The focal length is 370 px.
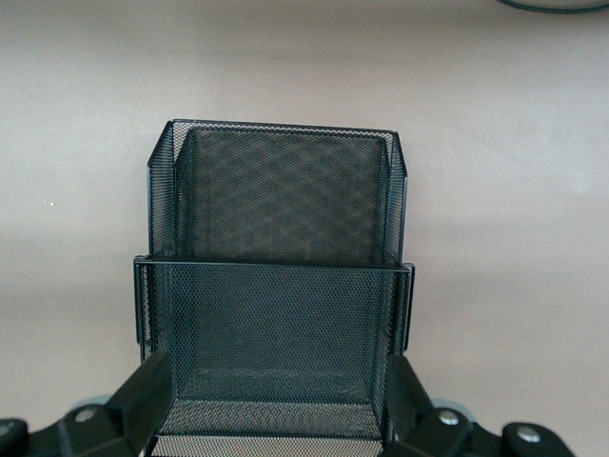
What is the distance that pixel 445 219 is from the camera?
48.1cm

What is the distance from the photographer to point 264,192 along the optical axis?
46.9 centimetres

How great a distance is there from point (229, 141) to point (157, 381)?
0.366 metres

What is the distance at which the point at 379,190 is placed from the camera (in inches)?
18.52

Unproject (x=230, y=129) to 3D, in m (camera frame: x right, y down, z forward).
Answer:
(-0.094, -0.123, 0.454)

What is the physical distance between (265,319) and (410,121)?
0.311m

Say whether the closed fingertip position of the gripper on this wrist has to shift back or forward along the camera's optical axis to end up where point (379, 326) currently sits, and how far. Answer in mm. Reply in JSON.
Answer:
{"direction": "forward", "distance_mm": 260}

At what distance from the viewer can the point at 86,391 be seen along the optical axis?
1.643ft

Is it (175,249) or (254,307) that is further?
(254,307)

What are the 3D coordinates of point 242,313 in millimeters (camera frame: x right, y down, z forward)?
(-83, 107, 470)

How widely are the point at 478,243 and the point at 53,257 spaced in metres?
0.557

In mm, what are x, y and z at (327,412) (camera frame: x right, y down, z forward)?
(25, 215, 431)

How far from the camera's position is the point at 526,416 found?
0.524 metres

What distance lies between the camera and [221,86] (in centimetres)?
45.0

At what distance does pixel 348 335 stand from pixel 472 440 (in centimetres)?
38.6

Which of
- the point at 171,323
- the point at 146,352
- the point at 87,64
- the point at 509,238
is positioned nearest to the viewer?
the point at 146,352

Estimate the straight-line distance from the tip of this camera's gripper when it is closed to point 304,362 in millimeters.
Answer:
336

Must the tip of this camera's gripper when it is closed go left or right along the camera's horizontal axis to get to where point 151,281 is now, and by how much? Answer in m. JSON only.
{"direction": "left", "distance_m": 0.136}

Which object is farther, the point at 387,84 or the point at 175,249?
the point at 387,84

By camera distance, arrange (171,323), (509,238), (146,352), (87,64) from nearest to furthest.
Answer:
(146,352), (171,323), (87,64), (509,238)

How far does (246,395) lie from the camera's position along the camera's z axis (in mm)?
471

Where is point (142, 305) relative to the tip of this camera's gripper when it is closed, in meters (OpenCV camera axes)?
(-0.143, 0.010, 0.178)

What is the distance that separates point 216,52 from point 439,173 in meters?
0.315

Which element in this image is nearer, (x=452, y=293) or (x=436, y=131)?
(x=436, y=131)

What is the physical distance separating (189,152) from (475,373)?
0.486 meters

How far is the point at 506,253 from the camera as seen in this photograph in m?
0.490

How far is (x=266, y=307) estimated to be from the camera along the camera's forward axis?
46.9cm
